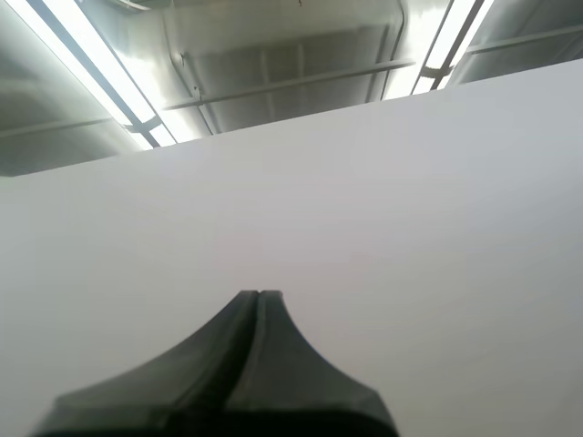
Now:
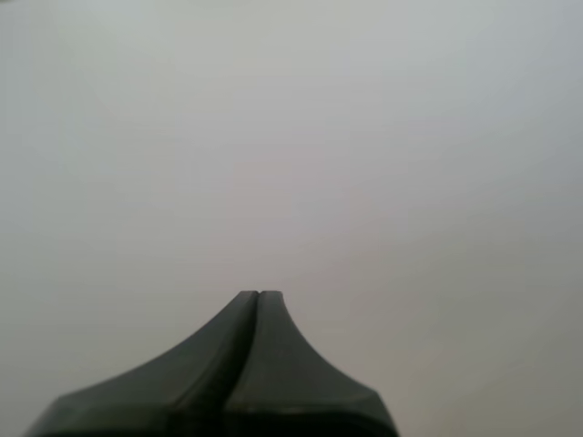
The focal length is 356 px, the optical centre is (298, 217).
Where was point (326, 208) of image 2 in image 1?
[330, 309]
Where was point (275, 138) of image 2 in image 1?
[289, 252]
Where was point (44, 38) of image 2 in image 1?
[132, 182]
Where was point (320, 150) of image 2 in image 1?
[324, 261]
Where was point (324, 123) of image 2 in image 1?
[327, 241]
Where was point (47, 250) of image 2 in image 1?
[94, 340]
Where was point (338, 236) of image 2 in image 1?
[340, 334]
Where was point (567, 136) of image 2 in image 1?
[523, 251]
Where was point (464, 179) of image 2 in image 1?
[443, 286]
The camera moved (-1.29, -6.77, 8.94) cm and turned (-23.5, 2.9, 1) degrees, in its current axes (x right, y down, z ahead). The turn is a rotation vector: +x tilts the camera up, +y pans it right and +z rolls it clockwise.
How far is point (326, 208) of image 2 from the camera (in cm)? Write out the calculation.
Match in image 1: (330, 309)
Lens distortion: small
Corrected for the turn = (330, 309) rotated by (23.5, -2.9, -1) degrees = (311, 160)
Disparity in y = 160 - 208 = -48 px
Pixels from centre = 160 - 217 = -57 px
Depth = (focal length * move down - pixels from centre * move ahead) / disparity = (356 * (-6.77) - (-57) * 8.94) / (-48) = (-2410.12 - (-509.58)) / (-48) = -1900.54 / (-48) = 39.6 cm
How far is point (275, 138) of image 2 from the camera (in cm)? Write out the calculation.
Match in image 1: (289, 252)
Lens distortion: small
Corrected for the turn = (289, 252) rotated by (23.5, -2.9, -1) degrees = (269, 102)
Disparity in y = 102 - 138 = -36 px
Pixels from centre = 102 - 217 = -115 px
Depth = (focal length * move down - pixels from centre * move ahead) / disparity = (356 * (-6.77) - (-115) * 8.94) / (-36) = (-2410.12 - (-1028.1)) / (-36) = -1382.02 / (-36) = 38.4 cm
